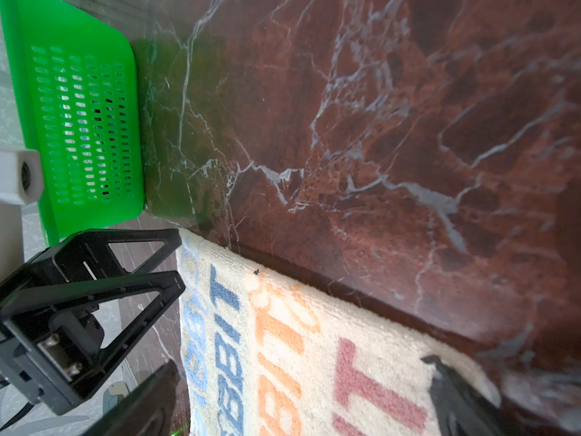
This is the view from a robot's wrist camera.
Along the hand's own axes, what displacement gets it to the green basket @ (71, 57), in millimetres?
206 mm to the left, 113 mm up, 215 mm forward
Along the hand's own axes, what displacement gets it to the lettered towel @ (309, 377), in millimetres?
6 mm to the right, 47 mm down, 32 mm forward
